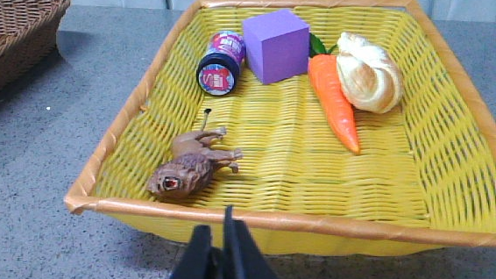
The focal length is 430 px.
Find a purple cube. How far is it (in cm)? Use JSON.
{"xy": [277, 36], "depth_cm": 47.6}
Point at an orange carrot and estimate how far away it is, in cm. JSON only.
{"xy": [325, 82], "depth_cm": 45.7}
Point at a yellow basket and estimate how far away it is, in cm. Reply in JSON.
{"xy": [417, 191], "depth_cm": 35.6}
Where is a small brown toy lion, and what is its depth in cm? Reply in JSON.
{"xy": [185, 175], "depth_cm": 33.6}
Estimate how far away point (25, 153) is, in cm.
44.2
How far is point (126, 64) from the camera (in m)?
0.597
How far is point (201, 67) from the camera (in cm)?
47.8
